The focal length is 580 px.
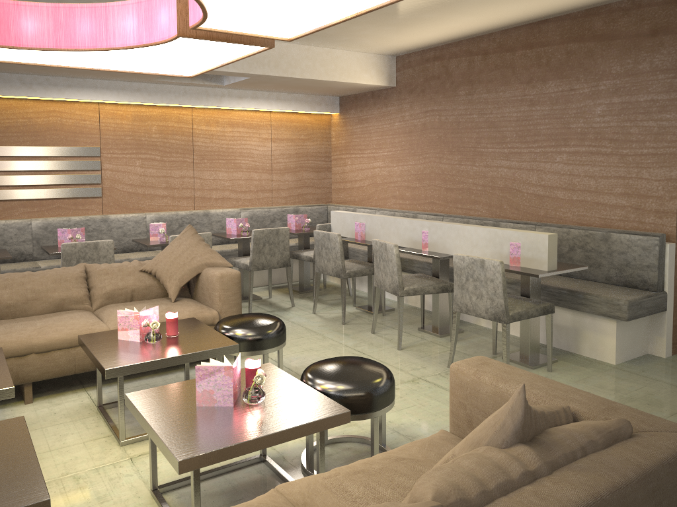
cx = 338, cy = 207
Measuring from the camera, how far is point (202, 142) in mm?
6491

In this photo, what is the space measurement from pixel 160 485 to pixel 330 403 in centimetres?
81

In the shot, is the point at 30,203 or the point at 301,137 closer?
the point at 30,203

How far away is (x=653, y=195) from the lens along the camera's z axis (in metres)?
4.08

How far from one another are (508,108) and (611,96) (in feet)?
3.14

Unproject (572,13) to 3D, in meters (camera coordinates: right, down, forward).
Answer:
(1.82, -1.51, 4.54)

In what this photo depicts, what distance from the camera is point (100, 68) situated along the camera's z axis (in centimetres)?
341

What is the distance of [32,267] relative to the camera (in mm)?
5123

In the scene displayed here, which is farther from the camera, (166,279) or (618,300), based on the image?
(166,279)

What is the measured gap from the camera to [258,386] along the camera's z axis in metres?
2.26

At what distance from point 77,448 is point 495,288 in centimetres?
238

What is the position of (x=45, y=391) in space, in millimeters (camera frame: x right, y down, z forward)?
(-1740, 1095, 3468)

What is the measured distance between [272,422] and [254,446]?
0.43 feet

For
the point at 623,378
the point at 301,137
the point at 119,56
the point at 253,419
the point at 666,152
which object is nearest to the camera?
the point at 253,419

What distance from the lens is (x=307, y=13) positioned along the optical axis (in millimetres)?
2222

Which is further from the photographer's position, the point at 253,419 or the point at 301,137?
the point at 301,137

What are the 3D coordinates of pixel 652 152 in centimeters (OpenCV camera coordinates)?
(219, -39, 408)

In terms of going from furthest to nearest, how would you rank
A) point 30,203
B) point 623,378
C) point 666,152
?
point 30,203 → point 666,152 → point 623,378

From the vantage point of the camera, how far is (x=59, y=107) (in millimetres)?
5669

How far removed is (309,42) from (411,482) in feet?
15.0

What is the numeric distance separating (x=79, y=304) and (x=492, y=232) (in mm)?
2803

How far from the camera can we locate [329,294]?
6.02 m

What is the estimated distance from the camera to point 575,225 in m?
4.48
